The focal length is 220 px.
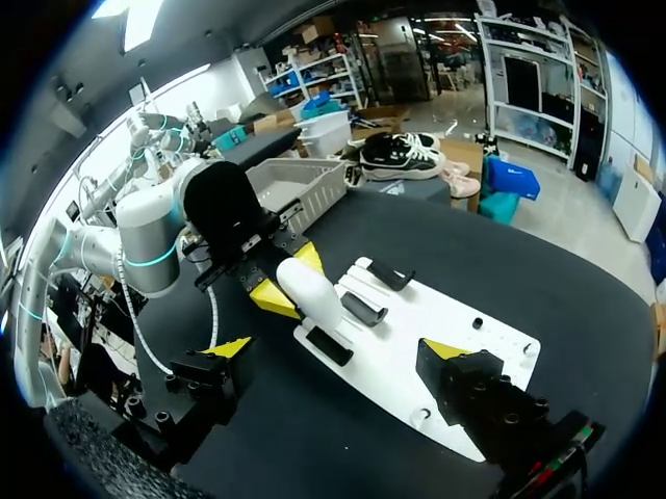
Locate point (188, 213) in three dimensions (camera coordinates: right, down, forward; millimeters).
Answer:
(-132, -42, 160)

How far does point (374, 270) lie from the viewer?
0.960ft

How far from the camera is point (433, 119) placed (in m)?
2.735

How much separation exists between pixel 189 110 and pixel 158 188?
1.872 meters

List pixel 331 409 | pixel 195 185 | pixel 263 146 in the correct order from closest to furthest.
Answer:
pixel 195 185 < pixel 331 409 < pixel 263 146

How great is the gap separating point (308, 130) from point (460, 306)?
168.8 centimetres

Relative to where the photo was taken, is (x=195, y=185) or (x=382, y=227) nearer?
(x=195, y=185)

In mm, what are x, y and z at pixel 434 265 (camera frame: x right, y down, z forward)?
(143, 7, 303)

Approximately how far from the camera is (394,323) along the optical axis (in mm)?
259

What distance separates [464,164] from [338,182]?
697 mm

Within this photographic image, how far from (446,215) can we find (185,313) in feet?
1.880

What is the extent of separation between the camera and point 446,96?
3644mm

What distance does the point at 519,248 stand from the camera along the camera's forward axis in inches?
10.56

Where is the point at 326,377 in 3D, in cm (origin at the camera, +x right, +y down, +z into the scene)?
(-1.4, 14.3, 24.2)

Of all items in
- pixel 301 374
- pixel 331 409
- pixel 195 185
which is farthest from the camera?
pixel 301 374

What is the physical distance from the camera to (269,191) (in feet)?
2.113

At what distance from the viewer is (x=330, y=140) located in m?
1.571

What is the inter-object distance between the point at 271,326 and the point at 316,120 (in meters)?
1.637

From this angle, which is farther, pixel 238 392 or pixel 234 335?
pixel 234 335

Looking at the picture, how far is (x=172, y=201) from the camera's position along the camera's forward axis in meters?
0.257

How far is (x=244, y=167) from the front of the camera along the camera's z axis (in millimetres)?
1098

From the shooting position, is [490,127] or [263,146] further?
[490,127]

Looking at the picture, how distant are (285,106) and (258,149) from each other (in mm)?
3547
